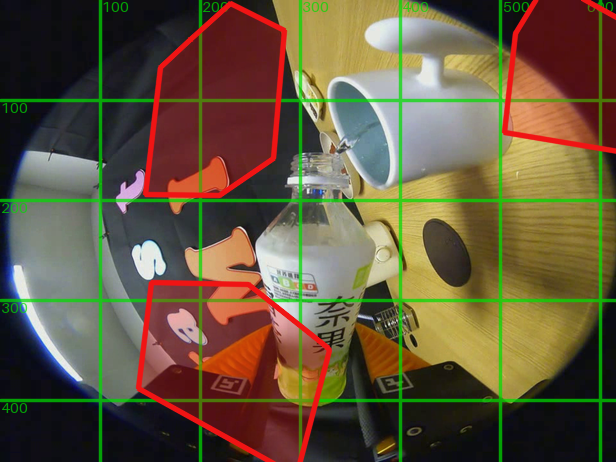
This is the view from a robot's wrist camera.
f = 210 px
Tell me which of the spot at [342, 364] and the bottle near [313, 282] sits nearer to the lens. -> The bottle near [313, 282].
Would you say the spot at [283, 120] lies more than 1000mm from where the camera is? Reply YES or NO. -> NO.
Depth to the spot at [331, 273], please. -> 80mm.
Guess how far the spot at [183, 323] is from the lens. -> 693mm.
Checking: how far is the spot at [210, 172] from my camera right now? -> 634mm.
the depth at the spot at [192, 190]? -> 643mm.
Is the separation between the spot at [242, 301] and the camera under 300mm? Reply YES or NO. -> NO.
